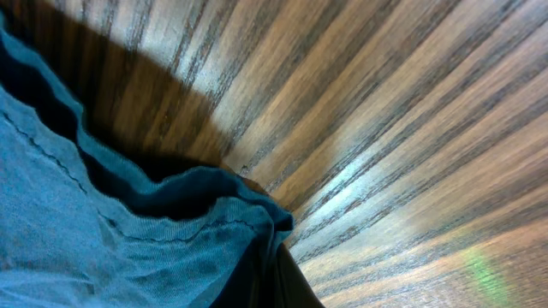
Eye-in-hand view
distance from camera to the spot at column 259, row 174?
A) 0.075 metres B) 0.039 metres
A
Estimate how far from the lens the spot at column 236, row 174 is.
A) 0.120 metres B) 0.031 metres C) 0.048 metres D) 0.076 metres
D
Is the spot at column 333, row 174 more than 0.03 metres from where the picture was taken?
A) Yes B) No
A
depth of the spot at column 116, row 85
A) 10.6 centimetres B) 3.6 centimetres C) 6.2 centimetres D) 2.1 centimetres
C
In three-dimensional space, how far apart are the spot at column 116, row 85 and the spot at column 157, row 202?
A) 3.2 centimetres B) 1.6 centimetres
A
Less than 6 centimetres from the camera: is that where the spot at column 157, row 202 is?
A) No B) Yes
A
